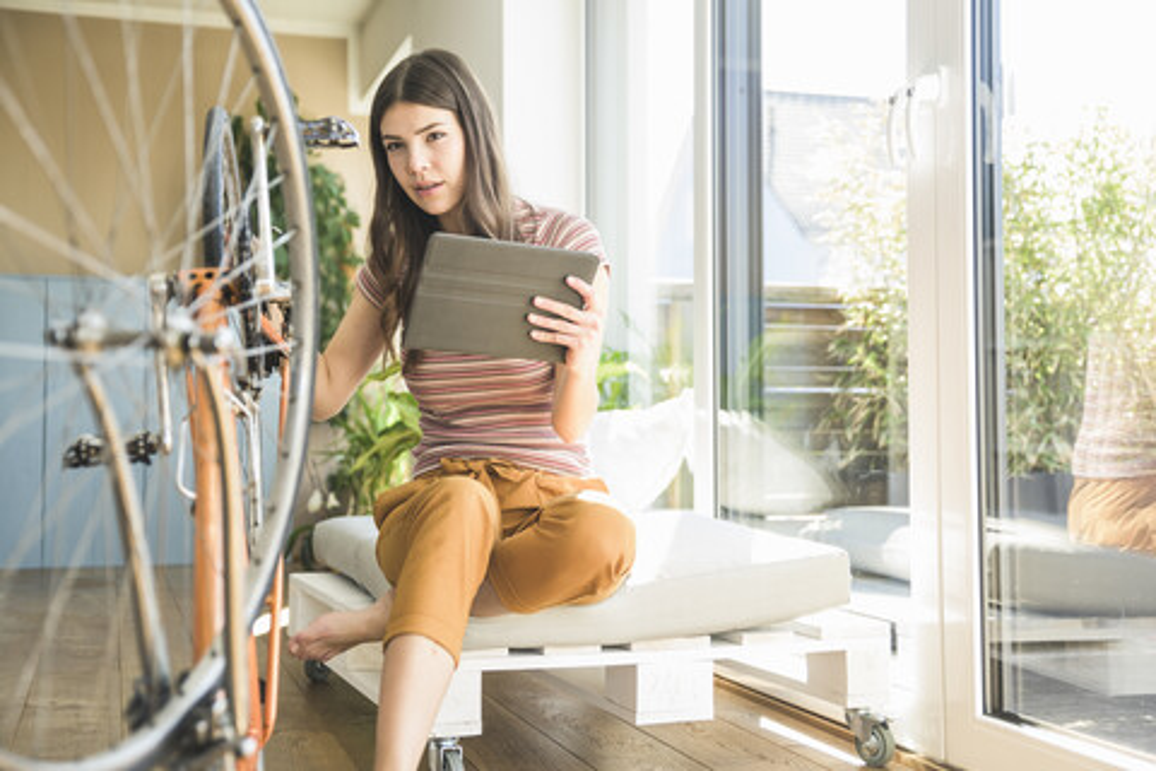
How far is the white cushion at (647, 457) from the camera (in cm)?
291.0
